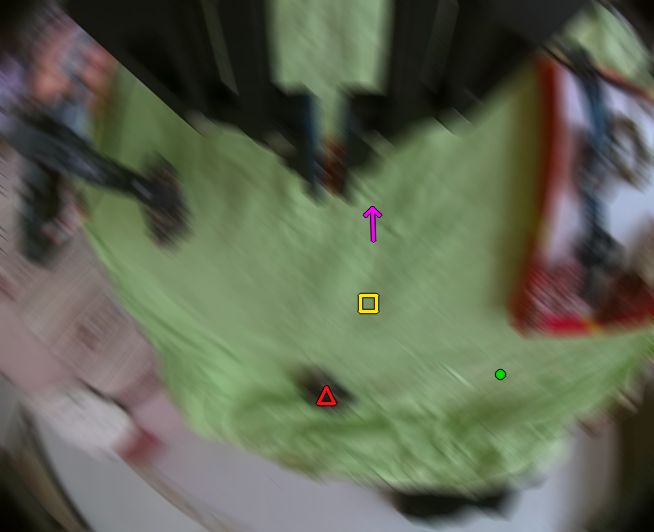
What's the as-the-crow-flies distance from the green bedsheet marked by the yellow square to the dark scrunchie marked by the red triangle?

22.6 cm

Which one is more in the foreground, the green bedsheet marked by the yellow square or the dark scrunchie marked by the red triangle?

the green bedsheet

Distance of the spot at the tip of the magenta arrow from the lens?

21.6 cm

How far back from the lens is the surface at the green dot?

29.9 cm

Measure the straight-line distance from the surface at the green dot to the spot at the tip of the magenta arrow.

33.9 cm

